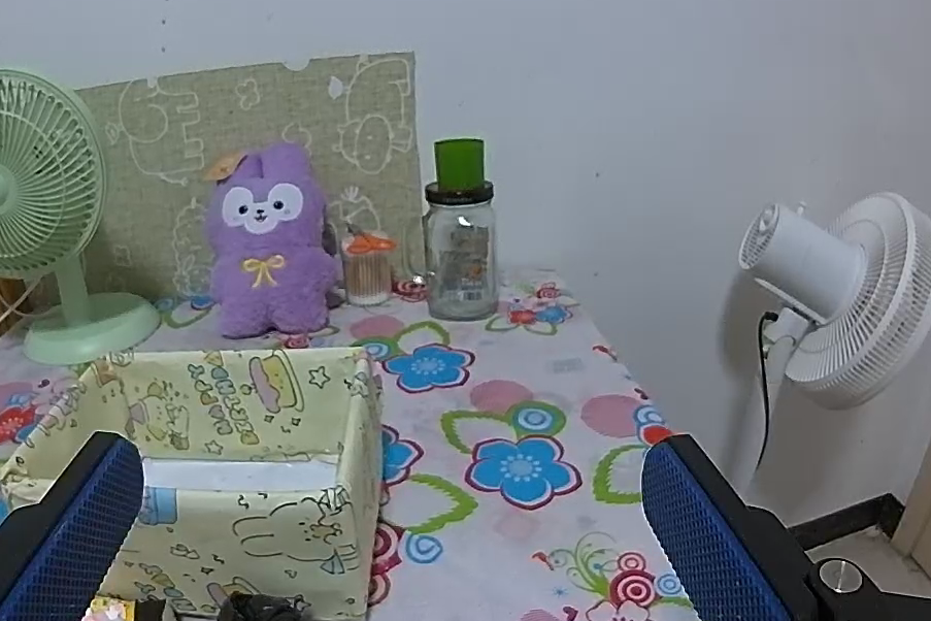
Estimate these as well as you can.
Q1. To bring the green lid horizontally closer to the white floor fan at pixel 851,299, is moving it rightward in the image the wrong way?
A1. no

Q2. If this photo were flipped top-to-bottom, would the purple plush toy be to the right or left of the white floor fan at pixel 851,299?
A2. left

Q3. To find the green desk fan at pixel 15,186 in a copy of this photo rotated 180 degrees, should you look on the right or left?
A3. right

Q4. From the camera's view, would pushing the purple plush toy on its left side make it slide toward the green desk fan at pixel 15,186?
A4. no

Q5. Starting a slow upward pan at the bottom of the picture, which would a viewer see before the other: the white floor fan at pixel 851,299 or the green desk fan at pixel 15,186?
A5. the white floor fan

